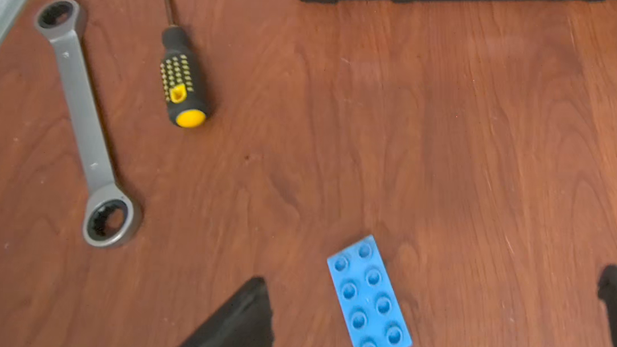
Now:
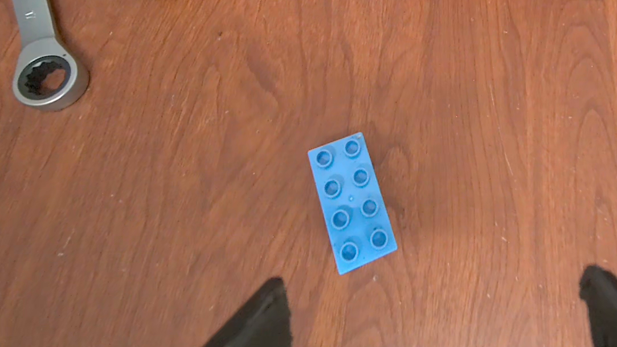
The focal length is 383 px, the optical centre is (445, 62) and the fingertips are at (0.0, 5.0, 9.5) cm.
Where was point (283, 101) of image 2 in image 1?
[303, 212]
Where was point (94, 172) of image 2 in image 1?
[150, 299]
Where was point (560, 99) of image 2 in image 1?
[552, 175]
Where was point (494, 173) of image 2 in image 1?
[497, 256]
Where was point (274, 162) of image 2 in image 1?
[299, 270]
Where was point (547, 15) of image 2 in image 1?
[532, 95]
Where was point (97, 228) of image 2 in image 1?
out of view
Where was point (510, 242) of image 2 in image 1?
[518, 323]
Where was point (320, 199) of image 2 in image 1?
[340, 303]
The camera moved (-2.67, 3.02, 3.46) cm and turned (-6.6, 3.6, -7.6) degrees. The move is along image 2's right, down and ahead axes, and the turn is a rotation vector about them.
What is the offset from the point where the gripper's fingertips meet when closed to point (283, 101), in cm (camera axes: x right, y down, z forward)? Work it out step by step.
Same point in image 1: (303, 212)
Lens distortion: small, but non-square pixels can throw off triangulation
Depth by eye: about 23.8 cm
Right of the camera = (x - centre x) * depth / focal length = (283 - 445) * 23.8 / 383 = -10.1 cm
Down from the camera = (y - centre y) * depth / focal length = (101 - 62) * 23.8 / 383 = 2.4 cm
From the fingertips = (right, down, depth) - fingertips = (-10.1, 2.4, 23.8) - (0.0, 5.0, 9.5) = (-10.1, -2.6, 14.3) cm
Is that point where the fingertips would close? no
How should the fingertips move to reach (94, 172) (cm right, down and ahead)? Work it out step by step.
Same point in image 1: (150, 299)
Lens distortion: small, but non-square pixels can throw off triangulation
Depth by eye: about 21.1 cm
Right of the camera: about -19.4 cm
Down from the camera: about 5.7 cm
From the fingertips = (right, down, depth) - fingertips = (-19.4, 5.7, 21.1) - (0.0, 5.0, 9.5) = (-19.4, 0.7, 11.6) cm
Is that point where the fingertips would close? no
